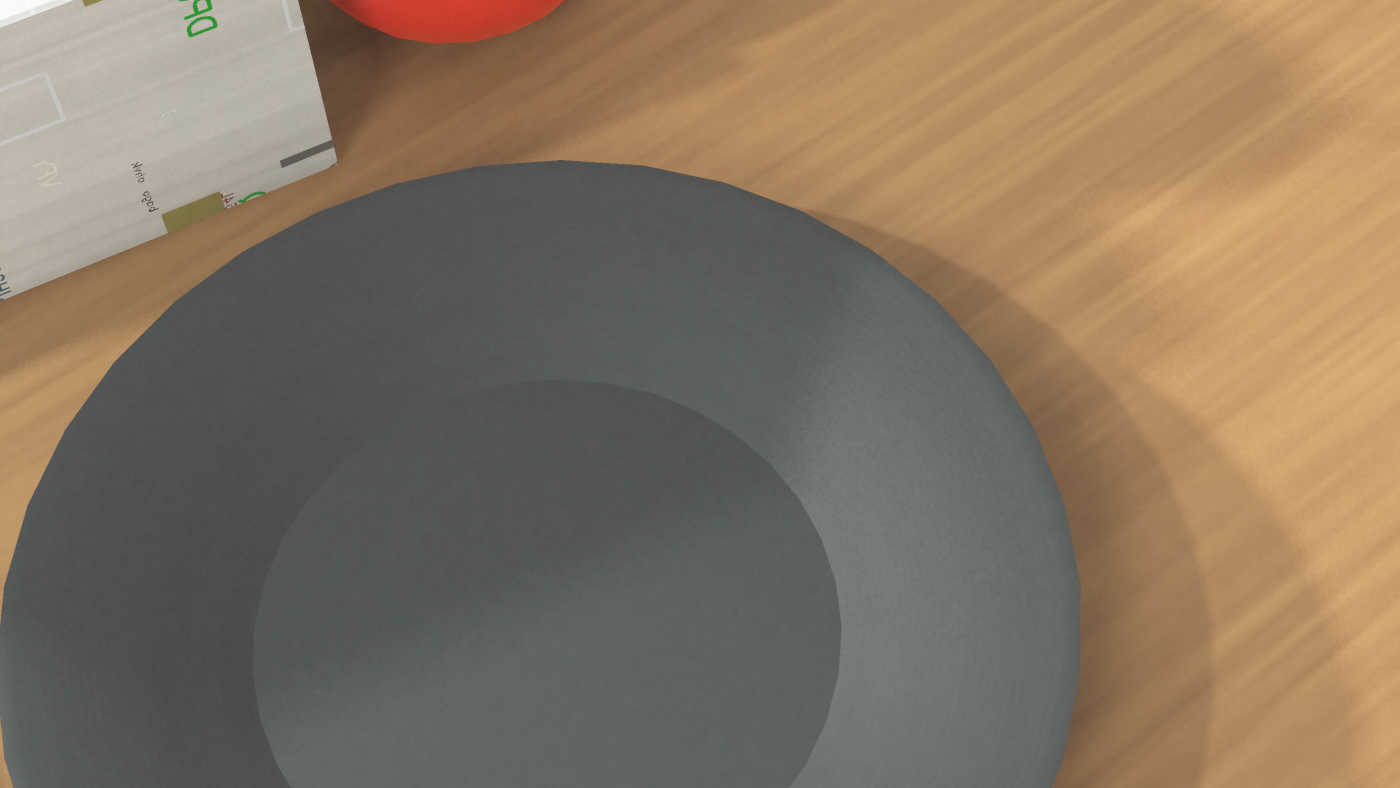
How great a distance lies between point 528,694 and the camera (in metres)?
0.362

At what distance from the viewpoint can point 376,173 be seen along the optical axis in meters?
0.425

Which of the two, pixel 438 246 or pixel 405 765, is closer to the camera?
pixel 405 765

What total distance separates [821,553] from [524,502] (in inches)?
2.06

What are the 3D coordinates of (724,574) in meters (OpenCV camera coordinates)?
(0.004, 0.031, 0.373)

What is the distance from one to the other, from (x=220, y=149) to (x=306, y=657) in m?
0.101

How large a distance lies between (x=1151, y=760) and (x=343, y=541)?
0.141m

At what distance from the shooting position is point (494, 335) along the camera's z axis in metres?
0.395

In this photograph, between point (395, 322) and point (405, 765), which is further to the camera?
point (395, 322)

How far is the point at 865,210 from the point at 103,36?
144mm

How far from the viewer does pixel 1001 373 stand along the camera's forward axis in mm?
399

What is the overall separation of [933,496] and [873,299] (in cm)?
3.8

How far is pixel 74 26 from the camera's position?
36.5 centimetres

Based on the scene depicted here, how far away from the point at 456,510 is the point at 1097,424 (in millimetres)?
115

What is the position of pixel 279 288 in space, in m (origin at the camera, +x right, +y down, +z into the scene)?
(-0.075, -0.019, 0.390)

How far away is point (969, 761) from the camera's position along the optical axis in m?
0.343

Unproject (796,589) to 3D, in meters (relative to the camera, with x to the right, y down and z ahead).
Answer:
(0.016, 0.033, 0.371)

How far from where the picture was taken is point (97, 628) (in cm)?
35.7

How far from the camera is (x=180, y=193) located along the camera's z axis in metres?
0.410

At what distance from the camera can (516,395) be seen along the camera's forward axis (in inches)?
15.45

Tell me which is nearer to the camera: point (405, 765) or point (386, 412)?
point (405, 765)
